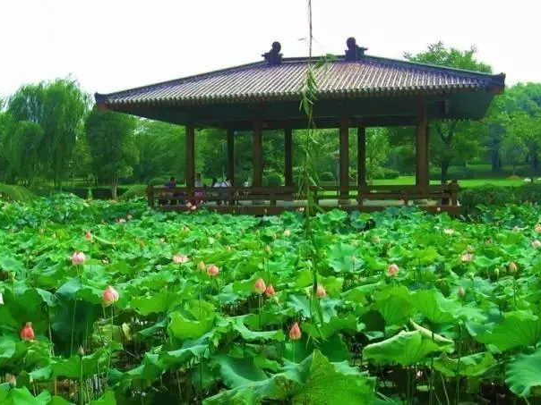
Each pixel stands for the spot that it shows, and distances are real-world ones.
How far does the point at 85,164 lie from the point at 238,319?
120 feet

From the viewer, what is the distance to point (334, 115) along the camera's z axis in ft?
47.7

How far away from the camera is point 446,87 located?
40.2 ft

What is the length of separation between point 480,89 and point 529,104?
61714mm

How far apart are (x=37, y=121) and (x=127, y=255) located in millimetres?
30173

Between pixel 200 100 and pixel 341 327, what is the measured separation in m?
11.7

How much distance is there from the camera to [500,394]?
2392 millimetres

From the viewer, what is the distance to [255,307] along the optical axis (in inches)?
134

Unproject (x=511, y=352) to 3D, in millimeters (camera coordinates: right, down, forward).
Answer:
(769, 479, 2095)

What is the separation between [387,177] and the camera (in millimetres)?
50325

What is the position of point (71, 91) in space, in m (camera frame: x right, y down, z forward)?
(-9.88, -5.51, 32.58)

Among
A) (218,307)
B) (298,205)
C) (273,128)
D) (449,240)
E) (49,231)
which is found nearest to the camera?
(218,307)

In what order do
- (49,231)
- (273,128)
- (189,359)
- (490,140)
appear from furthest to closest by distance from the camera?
(490,140) > (273,128) > (49,231) > (189,359)

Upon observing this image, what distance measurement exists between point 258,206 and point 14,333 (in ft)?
35.0

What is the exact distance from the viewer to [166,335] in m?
2.72

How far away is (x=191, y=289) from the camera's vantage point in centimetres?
288

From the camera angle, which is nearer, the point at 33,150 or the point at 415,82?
the point at 415,82

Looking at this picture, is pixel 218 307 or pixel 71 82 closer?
pixel 218 307

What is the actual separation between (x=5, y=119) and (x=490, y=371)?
1568 inches

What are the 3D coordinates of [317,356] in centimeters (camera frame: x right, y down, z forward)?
(11, 36, 152)

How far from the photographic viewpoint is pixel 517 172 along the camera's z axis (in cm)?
5593

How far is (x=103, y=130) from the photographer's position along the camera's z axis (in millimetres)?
34426

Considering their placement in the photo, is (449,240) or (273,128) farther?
(273,128)
